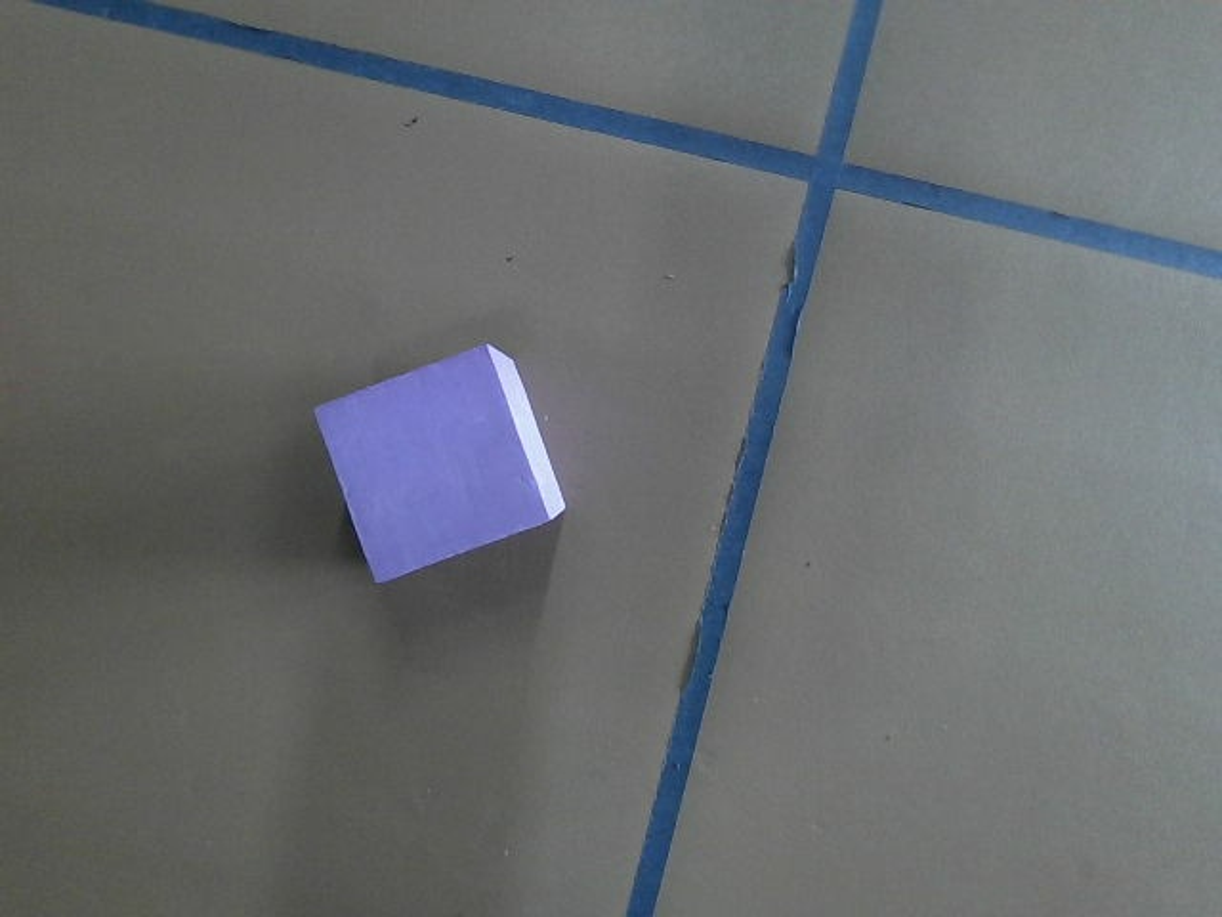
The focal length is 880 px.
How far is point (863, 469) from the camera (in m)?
0.34
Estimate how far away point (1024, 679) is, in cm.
33.4
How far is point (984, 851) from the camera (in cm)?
33.5
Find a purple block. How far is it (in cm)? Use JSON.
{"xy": [440, 457], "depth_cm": 27.8}
